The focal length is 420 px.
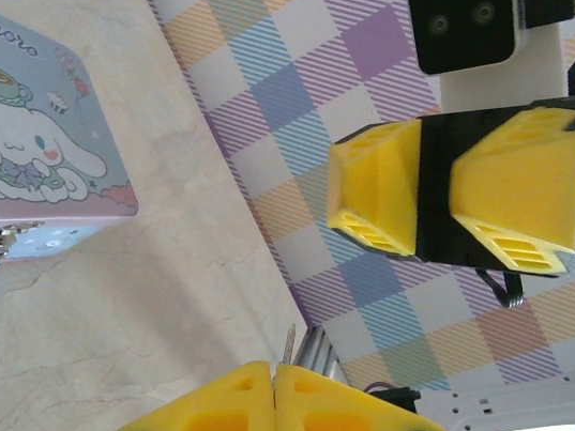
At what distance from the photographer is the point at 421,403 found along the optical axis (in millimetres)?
425

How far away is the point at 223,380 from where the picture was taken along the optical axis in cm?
8.0

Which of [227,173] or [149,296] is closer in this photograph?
[149,296]

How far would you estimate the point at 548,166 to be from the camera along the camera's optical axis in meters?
0.11

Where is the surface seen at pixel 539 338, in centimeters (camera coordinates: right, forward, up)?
(42.0, 70.5, -20.6)

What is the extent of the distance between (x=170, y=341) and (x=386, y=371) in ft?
1.71

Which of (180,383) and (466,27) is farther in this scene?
(180,383)

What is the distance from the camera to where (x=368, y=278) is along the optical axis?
0.75 meters

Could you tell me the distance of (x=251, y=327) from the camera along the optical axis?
519 millimetres

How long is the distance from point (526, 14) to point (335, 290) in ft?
2.08

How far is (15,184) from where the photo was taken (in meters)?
0.20

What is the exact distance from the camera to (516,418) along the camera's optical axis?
380mm

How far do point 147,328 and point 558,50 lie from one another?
329 millimetres

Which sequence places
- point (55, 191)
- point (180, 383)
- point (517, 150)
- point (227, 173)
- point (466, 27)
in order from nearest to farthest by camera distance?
1. point (517, 150)
2. point (466, 27)
3. point (55, 191)
4. point (180, 383)
5. point (227, 173)

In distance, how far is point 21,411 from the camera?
0.735 feet

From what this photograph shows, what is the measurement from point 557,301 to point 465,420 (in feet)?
1.33

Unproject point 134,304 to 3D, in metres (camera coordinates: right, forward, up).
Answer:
(-0.129, 0.346, -0.075)
